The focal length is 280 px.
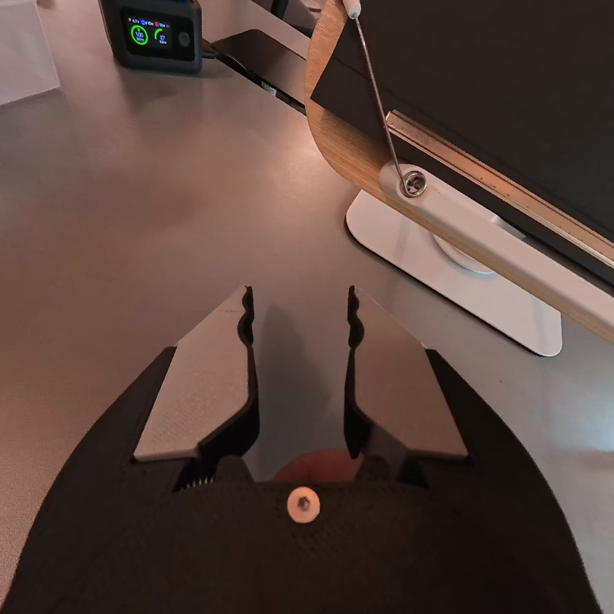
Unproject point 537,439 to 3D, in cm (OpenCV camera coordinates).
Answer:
(16.6, 9.6, 20.1)

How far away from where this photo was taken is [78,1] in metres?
0.279

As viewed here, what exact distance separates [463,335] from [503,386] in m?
0.047

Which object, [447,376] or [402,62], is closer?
[447,376]

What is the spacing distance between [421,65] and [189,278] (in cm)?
16.1

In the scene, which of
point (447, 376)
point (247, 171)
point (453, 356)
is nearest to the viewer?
point (447, 376)

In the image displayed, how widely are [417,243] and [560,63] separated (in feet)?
0.489

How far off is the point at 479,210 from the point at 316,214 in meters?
0.136

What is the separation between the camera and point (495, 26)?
0.114 metres

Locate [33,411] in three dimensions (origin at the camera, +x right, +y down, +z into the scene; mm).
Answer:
(-125, 48, 123)

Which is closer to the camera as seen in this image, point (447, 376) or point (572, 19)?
point (447, 376)

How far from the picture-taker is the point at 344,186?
271 millimetres

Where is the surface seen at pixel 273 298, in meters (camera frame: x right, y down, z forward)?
(-0.023, -0.006, 0.190)

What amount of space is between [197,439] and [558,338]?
318 millimetres

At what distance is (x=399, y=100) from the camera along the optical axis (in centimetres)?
12.9

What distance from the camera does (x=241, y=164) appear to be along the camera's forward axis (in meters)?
0.242

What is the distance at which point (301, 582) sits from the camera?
0.040m

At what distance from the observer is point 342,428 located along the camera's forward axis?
162 millimetres

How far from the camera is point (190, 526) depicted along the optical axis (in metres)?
0.045

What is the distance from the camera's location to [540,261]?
0.134 metres

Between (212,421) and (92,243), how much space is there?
16.3cm

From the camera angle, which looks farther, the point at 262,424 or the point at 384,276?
the point at 384,276

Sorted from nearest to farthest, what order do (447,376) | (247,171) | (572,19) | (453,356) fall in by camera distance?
(447,376), (572,19), (453,356), (247,171)
